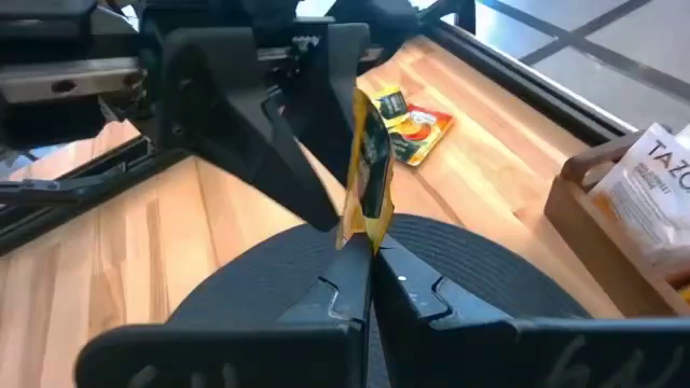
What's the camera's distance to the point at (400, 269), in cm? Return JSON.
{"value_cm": 7.9}
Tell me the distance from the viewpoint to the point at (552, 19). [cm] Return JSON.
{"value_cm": 165.5}
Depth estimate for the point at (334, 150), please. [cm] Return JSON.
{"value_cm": 15.9}
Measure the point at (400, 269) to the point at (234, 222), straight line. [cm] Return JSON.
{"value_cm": 31.5}
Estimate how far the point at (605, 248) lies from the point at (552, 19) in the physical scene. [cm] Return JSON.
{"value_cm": 186.7}
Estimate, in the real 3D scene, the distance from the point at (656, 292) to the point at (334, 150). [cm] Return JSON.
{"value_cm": 19.6}
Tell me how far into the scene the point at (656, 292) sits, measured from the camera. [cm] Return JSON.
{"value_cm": 19.3}
